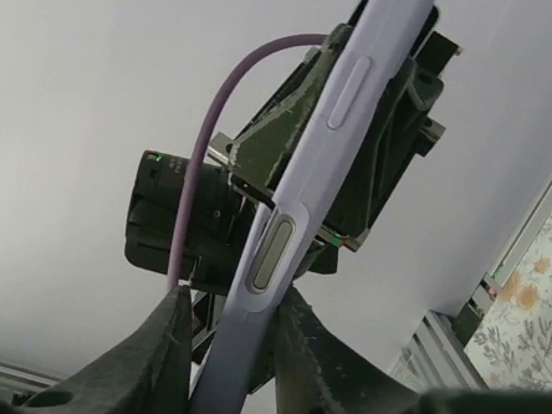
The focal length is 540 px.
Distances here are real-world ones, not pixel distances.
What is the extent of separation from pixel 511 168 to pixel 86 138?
0.54 m

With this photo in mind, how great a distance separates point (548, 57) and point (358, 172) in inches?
22.47

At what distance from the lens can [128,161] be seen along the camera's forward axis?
2.180ft

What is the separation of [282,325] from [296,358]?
0.02m

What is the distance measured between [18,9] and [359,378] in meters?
0.64

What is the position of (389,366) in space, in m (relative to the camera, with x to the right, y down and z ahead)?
(0.170, 0.241, 0.815)

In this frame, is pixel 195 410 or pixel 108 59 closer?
pixel 195 410

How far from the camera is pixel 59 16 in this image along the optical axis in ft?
1.96

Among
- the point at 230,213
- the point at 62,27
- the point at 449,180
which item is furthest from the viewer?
the point at 449,180

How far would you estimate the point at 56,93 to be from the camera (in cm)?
62.7

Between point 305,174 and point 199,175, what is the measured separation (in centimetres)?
18.1

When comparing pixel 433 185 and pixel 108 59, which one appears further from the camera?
pixel 433 185

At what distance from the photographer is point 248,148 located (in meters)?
0.21

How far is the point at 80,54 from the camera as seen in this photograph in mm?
613

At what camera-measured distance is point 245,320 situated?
12.7 cm

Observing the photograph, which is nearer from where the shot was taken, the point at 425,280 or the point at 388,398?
the point at 388,398

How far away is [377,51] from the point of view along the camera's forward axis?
0.406ft

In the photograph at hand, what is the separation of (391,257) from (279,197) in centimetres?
64.2

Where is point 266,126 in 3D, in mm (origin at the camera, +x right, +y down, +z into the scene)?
(-4, -30, 202)

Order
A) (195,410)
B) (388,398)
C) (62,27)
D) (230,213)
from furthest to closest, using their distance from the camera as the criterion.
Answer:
(62,27) > (230,213) > (195,410) > (388,398)

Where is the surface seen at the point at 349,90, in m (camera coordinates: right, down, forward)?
(0.016, -0.026, 0.124)

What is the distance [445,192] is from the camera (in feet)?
2.34

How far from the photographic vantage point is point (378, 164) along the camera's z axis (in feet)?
0.75
